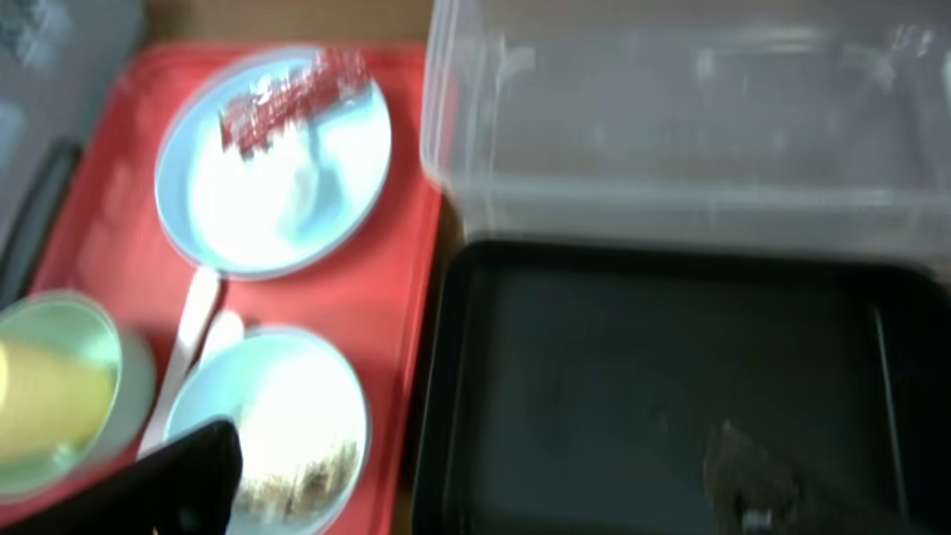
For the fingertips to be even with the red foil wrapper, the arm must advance 12 inches.
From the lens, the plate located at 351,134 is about 14 inches away.
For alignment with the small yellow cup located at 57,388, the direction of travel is left.
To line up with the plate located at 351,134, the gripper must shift left.
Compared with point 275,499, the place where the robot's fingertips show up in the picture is higher.
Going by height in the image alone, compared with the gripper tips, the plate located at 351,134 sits higher.
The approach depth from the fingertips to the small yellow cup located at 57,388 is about 6 inches.
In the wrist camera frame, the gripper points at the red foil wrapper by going up.
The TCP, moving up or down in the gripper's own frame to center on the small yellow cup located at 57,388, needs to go 4 inches down.
